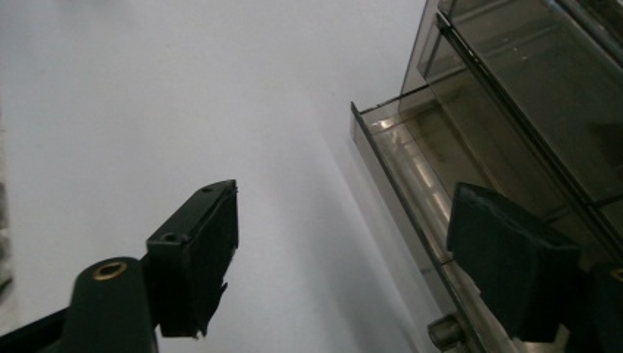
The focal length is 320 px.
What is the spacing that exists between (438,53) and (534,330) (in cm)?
9.4

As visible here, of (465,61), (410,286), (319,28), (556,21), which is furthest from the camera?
(319,28)

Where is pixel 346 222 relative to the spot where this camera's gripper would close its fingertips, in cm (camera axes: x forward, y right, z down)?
(4.7, 0.9, 1.7)

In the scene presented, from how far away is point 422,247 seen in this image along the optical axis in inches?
5.90

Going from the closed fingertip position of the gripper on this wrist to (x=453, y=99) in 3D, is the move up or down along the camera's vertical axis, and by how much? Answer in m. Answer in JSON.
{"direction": "up", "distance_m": 0.036}

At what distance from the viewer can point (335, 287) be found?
0.15 metres

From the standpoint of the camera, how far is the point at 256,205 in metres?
0.17

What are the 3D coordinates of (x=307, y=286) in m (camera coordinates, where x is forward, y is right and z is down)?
(0.152, -0.001, 0.052)

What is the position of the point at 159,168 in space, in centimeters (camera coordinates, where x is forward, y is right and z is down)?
(18.2, -8.7, -0.5)

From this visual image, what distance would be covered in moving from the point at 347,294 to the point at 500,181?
81 millimetres

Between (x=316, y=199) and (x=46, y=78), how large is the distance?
20.4cm

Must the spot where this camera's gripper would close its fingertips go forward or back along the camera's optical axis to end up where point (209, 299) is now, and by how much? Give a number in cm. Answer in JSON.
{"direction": "back", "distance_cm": 3.8}

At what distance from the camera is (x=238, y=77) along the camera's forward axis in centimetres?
19.6

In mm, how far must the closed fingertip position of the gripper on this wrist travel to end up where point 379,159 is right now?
57

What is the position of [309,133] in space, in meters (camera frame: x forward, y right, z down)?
(0.178, -0.001, -0.024)

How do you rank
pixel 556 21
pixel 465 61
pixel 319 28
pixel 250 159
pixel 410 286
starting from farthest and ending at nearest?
1. pixel 319 28
2. pixel 250 159
3. pixel 410 286
4. pixel 465 61
5. pixel 556 21

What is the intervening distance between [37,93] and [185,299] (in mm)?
229

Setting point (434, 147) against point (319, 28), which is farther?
point (319, 28)

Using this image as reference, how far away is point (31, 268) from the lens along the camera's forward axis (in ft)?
0.56

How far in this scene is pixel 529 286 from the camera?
0.07 m

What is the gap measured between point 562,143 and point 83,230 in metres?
0.22

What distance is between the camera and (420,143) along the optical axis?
16.8 centimetres

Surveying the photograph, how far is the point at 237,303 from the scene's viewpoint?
0.15 m

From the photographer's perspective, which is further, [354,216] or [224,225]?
[354,216]

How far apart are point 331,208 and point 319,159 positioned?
1.08 inches

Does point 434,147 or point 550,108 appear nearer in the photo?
point 550,108

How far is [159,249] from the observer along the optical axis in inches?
2.49
